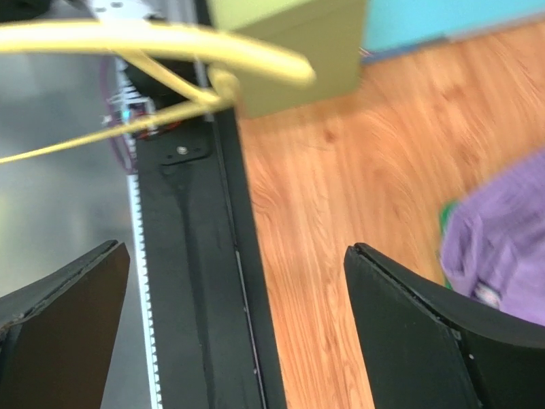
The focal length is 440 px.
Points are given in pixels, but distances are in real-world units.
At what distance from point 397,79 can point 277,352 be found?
38.3 centimetres

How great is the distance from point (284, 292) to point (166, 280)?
0.15 metres

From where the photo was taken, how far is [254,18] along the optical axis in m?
0.42

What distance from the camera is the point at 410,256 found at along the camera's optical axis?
1.742 feet

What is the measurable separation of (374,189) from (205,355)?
288mm

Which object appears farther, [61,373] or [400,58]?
[400,58]

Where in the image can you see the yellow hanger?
[113,41]

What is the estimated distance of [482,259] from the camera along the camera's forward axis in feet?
1.52

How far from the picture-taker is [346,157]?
0.57 meters

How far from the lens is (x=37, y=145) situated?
627mm

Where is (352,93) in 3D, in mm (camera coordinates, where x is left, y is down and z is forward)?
(-107, -149, 597)

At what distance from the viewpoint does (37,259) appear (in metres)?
0.58

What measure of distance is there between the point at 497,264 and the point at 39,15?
0.46 m

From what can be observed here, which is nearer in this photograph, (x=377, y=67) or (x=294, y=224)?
(x=294, y=224)

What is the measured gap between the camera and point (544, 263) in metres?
0.45

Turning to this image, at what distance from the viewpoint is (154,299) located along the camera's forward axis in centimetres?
54.3

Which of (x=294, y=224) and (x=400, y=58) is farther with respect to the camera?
(x=400, y=58)

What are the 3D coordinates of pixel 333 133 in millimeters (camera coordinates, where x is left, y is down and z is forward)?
(-78, -93, 584)
